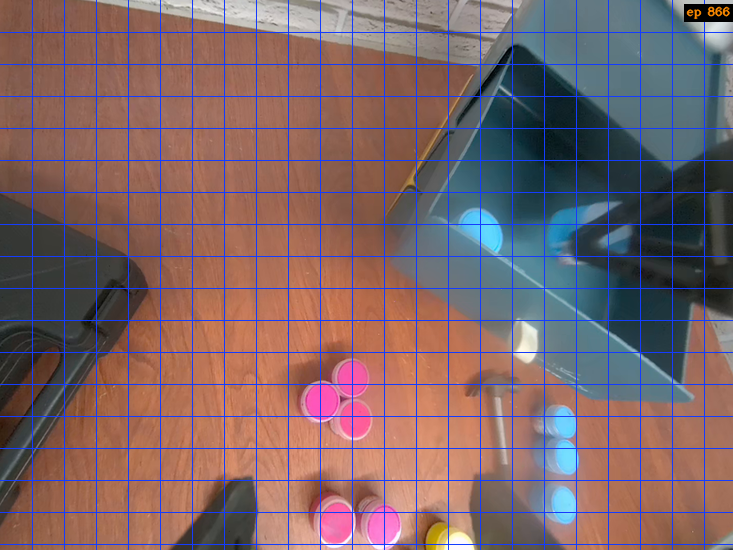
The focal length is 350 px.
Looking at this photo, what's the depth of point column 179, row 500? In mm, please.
About 271 millimeters
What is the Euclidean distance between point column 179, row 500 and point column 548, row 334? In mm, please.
About 301 millimeters
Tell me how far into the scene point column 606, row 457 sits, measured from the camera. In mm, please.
About 415 millimeters
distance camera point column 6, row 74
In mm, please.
About 334 millimeters
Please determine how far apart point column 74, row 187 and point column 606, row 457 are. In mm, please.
About 637 millimeters
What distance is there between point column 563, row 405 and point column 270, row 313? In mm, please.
About 333 millimeters
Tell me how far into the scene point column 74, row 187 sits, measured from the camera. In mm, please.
About 320 millimeters
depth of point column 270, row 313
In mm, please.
About 341 millimeters
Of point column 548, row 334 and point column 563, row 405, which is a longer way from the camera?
Point column 563, row 405
